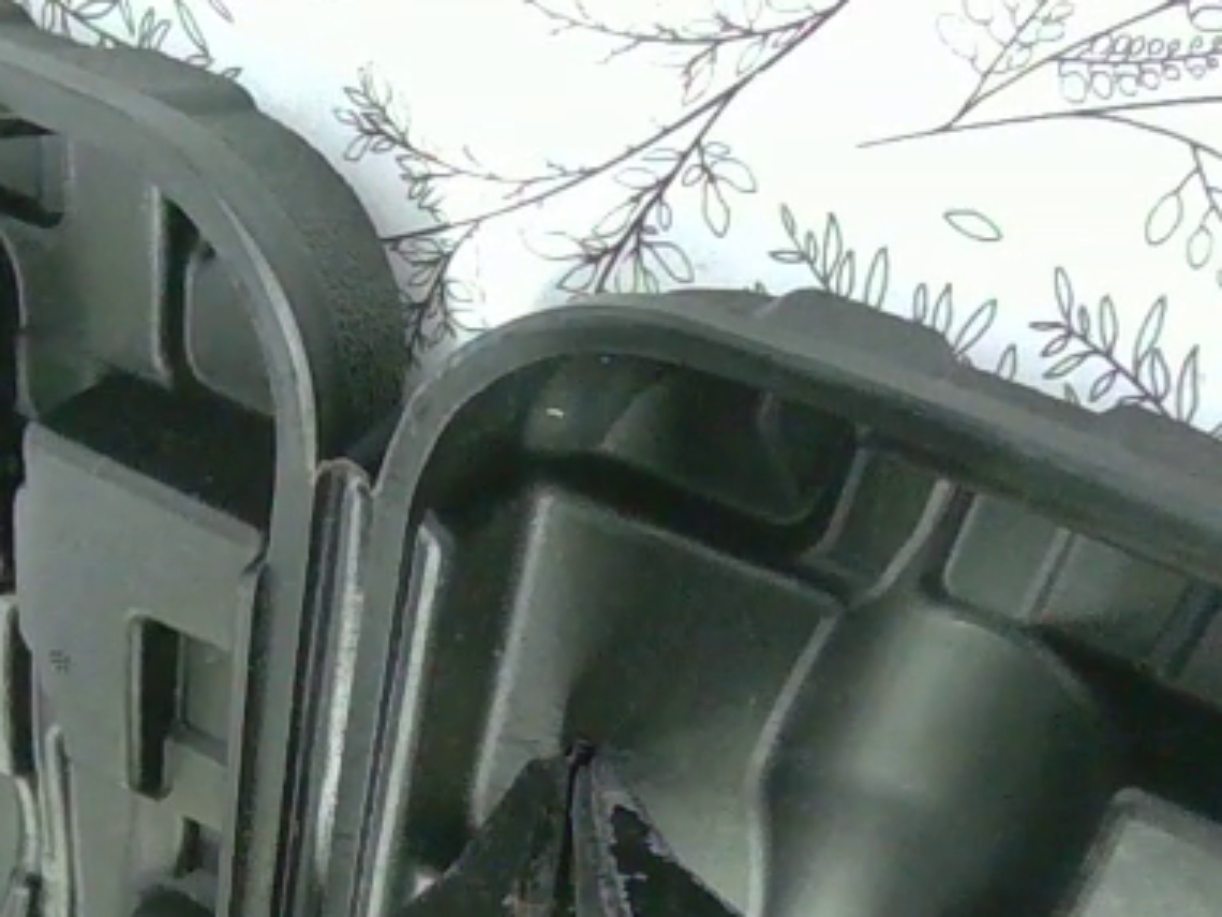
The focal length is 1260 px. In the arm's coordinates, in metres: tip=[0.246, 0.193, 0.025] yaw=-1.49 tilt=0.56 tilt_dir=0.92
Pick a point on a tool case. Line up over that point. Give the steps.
Tool case: at (40, 612)
Going straight down, the gripper lands at: (646, 689)
Offset right in the picture ≈ -0.079 m
Offset up in the picture ≈ 0.007 m
Picture right, in the arm's axes = (cos(yaw), sin(yaw)) = (cos(-1.49), sin(-1.49)) = (0.081, -0.997)
Picture up, in the arm's axes = (-sin(yaw), cos(yaw)) = (0.997, 0.081)
Move = offset right * picture right + offset up * picture up = -0.079 * (0.081, -0.997) + 0.007 * (0.997, 0.081) = (0.001, 0.079) m
Target = tip + move = (0.246, 0.193) + (0.001, 0.079) = (0.247, 0.272) m
Length of the move = sqrt(0.001^2 + 0.079^2) = 0.079 m
Lined up before moving (within 0.02 m)? 0.079 >= 0.02, so no
